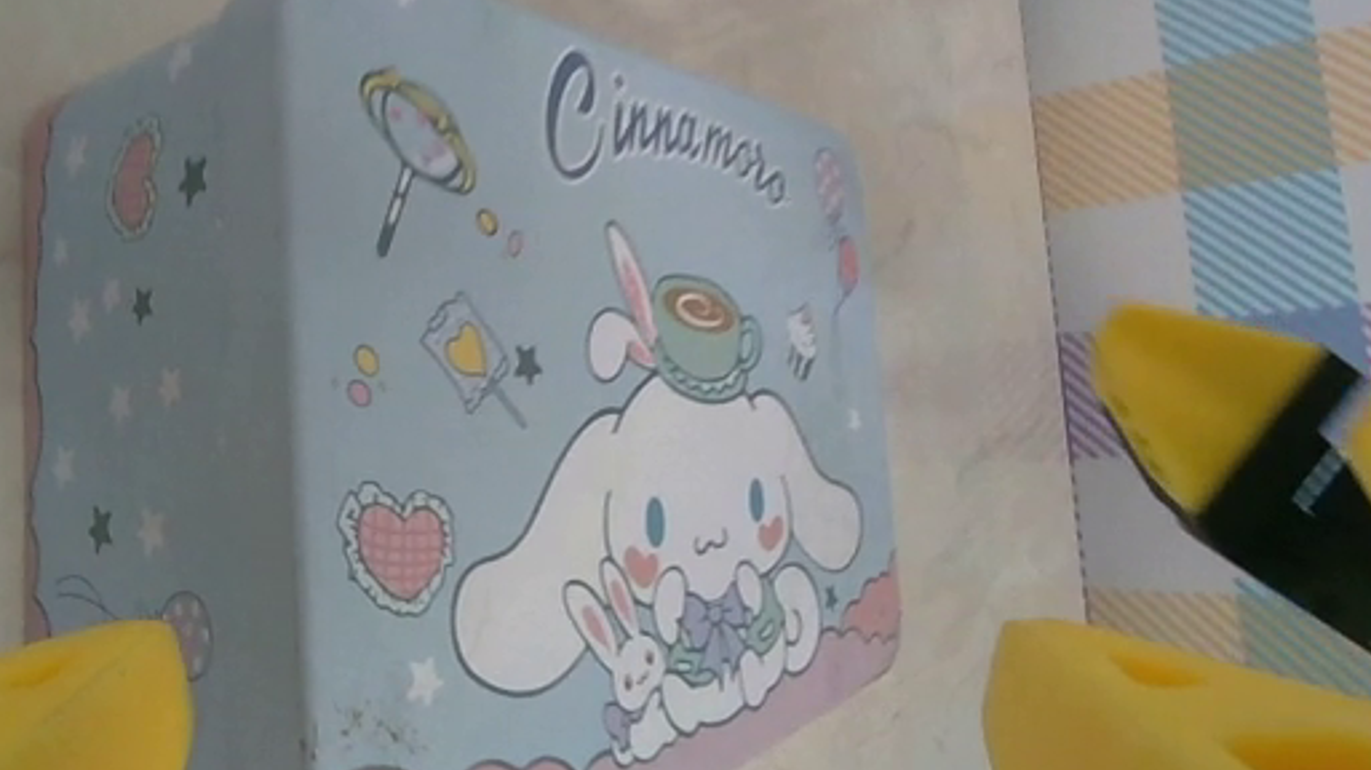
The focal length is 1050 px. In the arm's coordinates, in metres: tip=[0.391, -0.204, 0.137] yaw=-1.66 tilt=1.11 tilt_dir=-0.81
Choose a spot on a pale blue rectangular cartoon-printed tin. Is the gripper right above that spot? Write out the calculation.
Pale blue rectangular cartoon-printed tin: at (452, 364)
Going straight down, the gripper lands at: (275, 660)
Error right in the picture ≈ 0.024 m
Error up in the picture ≈ 0.037 m
Picture right, in the arm's axes = (cos(yaw), sin(yaw)) = (cos(-1.66), sin(-1.66)) = (-0.089, -0.996)
Picture up, in the arm's axes = (-sin(yaw), cos(yaw)) = (0.996, -0.089)
Move = error right · picture right + error up · picture up = 0.024 · (-0.089, -0.996) + 0.037 · (0.996, -0.089) = (0.035, -0.027) m
Target = tip + move = (0.391, -0.204) + (0.035, -0.027) = (0.426, -0.231) m
Length of the move = √(0.035² + (-0.027)²) = 0.044 m
Lined up (within 0.02 m)? 0.044 ≥ 0.02, so no
